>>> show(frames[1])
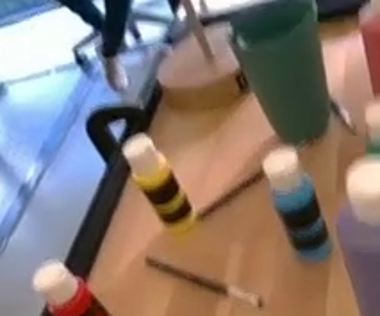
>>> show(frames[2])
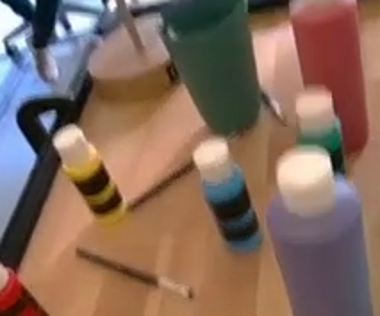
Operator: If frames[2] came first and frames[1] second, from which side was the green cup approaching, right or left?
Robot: left
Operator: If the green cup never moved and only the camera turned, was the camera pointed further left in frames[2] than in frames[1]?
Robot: no
